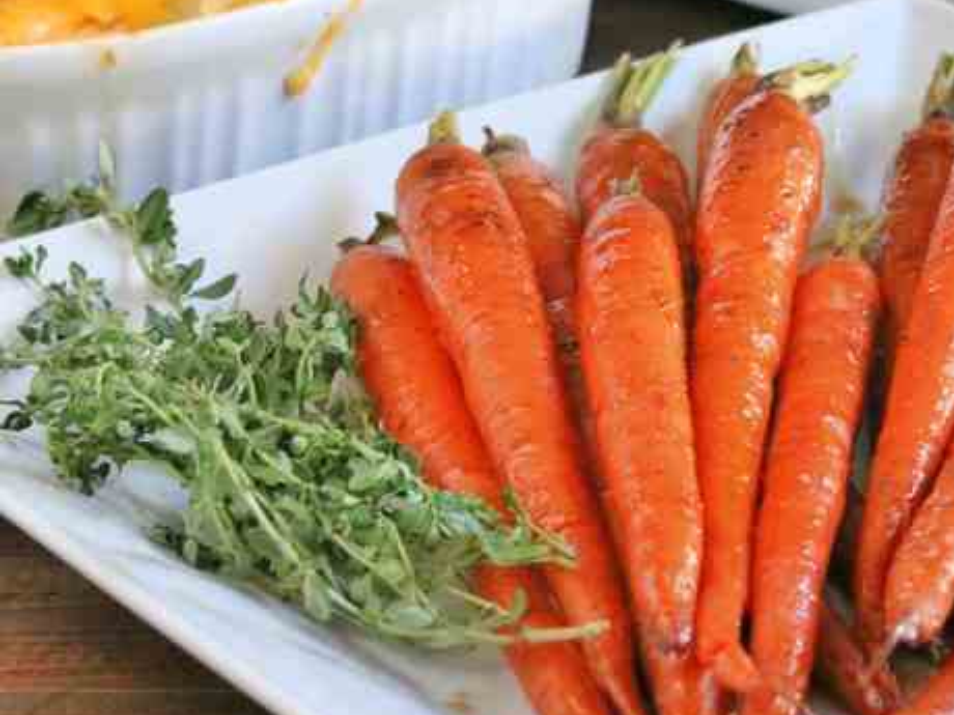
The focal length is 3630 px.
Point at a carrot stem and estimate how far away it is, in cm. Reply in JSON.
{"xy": [809, 81], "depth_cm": 81.6}
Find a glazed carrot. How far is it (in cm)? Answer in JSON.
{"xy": [515, 382], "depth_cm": 72.2}
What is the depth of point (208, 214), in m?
0.785
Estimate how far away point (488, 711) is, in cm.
68.2
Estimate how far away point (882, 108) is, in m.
0.870
